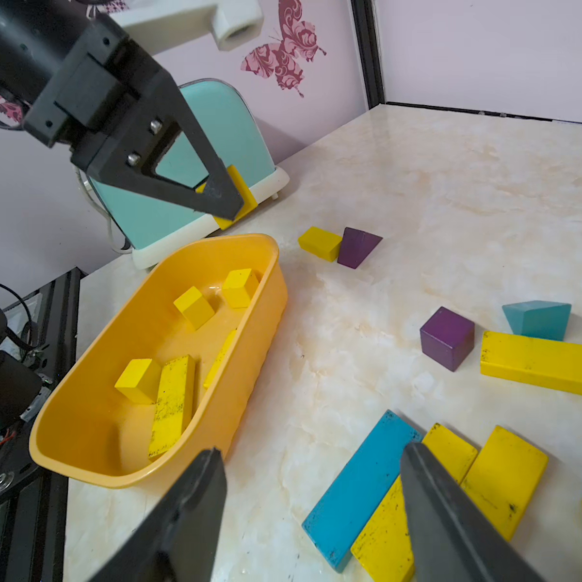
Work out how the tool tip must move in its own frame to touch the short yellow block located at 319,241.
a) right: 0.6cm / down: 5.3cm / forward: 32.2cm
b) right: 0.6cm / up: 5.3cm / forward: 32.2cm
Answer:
a) right: 0.6cm / down: 5.3cm / forward: 32.2cm
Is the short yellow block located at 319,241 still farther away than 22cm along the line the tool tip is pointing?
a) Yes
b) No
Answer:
a) Yes
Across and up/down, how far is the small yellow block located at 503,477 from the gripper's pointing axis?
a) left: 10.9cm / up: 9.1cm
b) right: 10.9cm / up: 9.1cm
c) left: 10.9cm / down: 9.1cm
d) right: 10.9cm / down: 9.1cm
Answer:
d) right: 10.9cm / down: 9.1cm
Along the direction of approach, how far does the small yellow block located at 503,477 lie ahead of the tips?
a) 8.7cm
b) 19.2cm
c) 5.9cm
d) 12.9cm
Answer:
c) 5.9cm
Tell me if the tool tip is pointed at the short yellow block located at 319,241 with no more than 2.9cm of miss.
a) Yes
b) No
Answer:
b) No
